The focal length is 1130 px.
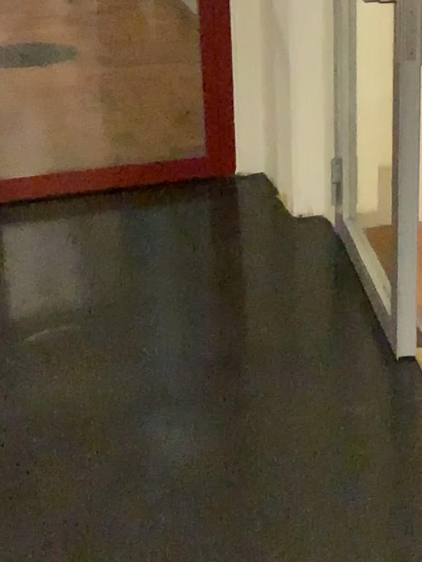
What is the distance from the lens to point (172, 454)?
2.89m

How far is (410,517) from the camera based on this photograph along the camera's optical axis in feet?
8.52

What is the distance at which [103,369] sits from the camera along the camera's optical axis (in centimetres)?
331

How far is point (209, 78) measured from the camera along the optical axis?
14.8 feet

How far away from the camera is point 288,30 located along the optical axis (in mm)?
4185

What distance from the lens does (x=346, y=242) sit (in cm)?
402

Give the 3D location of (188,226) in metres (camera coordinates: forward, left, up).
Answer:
(4.28, 0.09, 0.21)

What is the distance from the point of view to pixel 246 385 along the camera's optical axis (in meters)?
3.19

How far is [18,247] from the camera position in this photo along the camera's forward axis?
13.7 ft

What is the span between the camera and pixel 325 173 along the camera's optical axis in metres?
4.15
